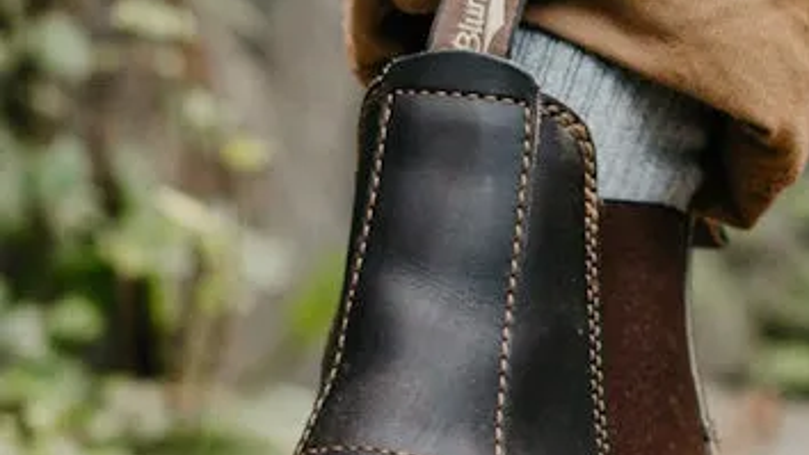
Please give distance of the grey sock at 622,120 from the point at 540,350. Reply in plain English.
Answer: About 55 millimetres, straight-line.
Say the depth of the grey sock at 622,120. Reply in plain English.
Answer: Close to 646 millimetres.
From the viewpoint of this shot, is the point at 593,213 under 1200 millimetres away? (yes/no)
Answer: Yes.
